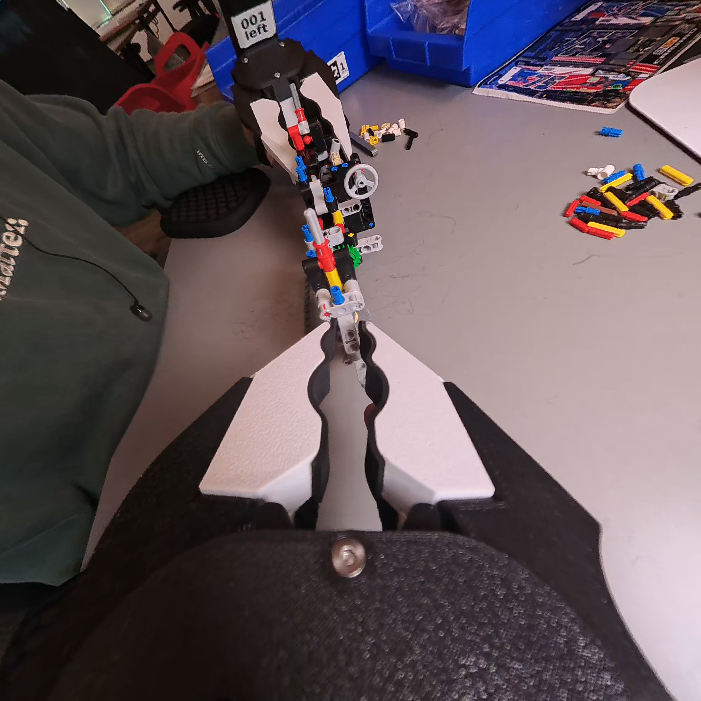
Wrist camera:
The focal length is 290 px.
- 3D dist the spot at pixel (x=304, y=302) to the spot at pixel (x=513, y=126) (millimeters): 285
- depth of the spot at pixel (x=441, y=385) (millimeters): 93
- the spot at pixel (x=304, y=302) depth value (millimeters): 285
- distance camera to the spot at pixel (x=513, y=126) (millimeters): 306
